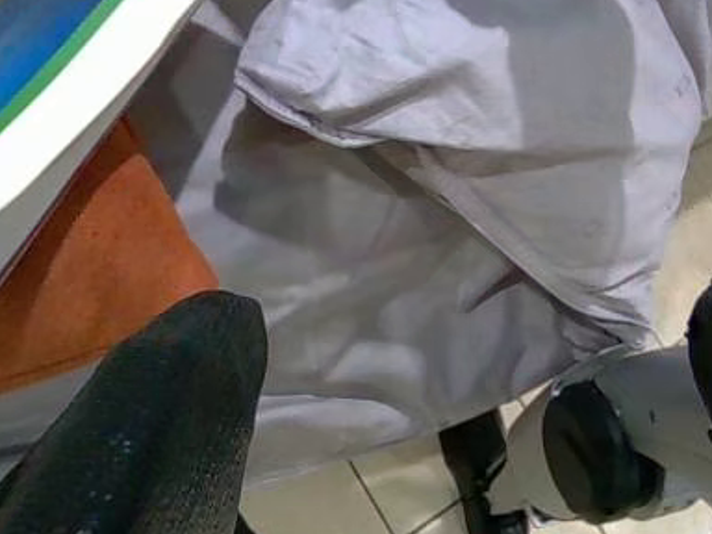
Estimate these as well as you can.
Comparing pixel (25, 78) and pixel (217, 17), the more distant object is pixel (217, 17).
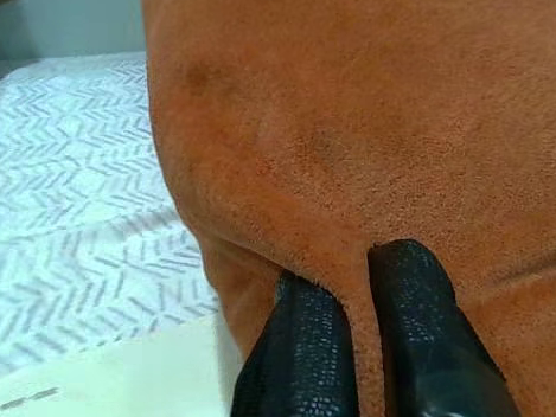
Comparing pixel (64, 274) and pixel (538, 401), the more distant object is pixel (64, 274).
